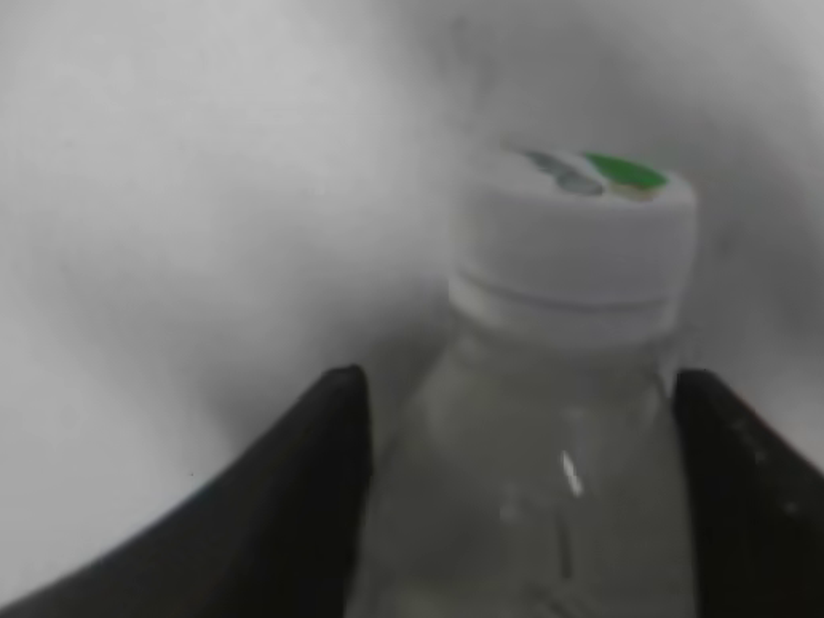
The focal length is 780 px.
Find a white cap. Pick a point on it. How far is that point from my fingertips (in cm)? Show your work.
Where the fingertips would meet: pixel (518, 448), depth ≈ 12.0 cm
White cap: pixel (572, 241), depth ≈ 12.1 cm
Ahead = object depth − fingertip depth = 12.1 − 12.0 = 0.1 cm
Right of the fingertips ≈ 0.8 cm
Down from the fingertips ≈ -3.2 cm
Straight-line distance = √(ahead² + right² + down²) = √(0.1² + 0.8² + (-3.2)²) = 3.3 cm
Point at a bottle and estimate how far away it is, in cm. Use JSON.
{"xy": [526, 508], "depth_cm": 11.6}
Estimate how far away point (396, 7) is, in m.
0.123
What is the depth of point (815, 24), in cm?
12.9
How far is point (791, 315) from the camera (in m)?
0.142
